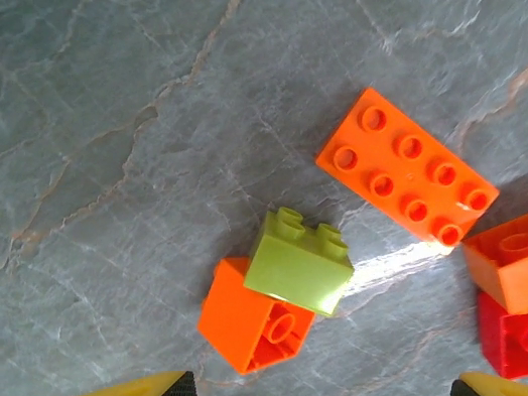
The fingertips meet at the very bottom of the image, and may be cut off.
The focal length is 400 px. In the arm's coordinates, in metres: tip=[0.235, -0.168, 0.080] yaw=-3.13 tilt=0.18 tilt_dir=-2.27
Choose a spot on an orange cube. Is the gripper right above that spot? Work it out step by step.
Orange cube: pixel (247, 327)
Where the gripper would land: (309, 311)
Offset right in the image ≈ -0.021 m
Offset up in the image ≈ -0.007 m
Image right, in the arm's axes = (cos(yaw), sin(yaw)) = (cos(-3.13), sin(-3.13)) = (-1.000, -0.012)
Image up, in the arm's axes = (-sin(yaw), cos(yaw)) = (0.012, -1.000)
Move = offset right · image right + offset up · image up = -0.021 · (-1.000, -0.012) + (-0.007) · (0.012, -1.000) = (0.021, 0.007) m
New position = tip + move = (0.235, -0.168) + (0.021, 0.007) = (0.256, -0.161) m
Distance to move = √(0.021² + 0.007²) = 0.022 m
Lined up (within 0.02 m)? 0.022 ≥ 0.02, so no
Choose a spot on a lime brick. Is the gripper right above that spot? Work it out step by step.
Lime brick: pixel (299, 262)
Where the gripper would land: (309, 311)
Offset right in the image ≈ -0.002 m
Offset up in the image ≈ 0.017 m
Image right, in the arm's axes = (cos(yaw), sin(yaw)) = (cos(-3.13), sin(-3.13)) = (-1.000, -0.012)
Image up, in the arm's axes = (-sin(yaw), cos(yaw)) = (0.012, -1.000)
Move = offset right · image right + offset up · image up = -0.002 · (-1.000, -0.012) + 0.017 · (0.012, -1.000) = (0.002, -0.017) m
New position = tip + move = (0.235, -0.168) + (0.002, -0.017) = (0.237, -0.185) m
Distance to move = √(0.002² + (-0.017)²) = 0.017 m
Lined up (within 0.02 m)? 0.017 < 0.02, so yes
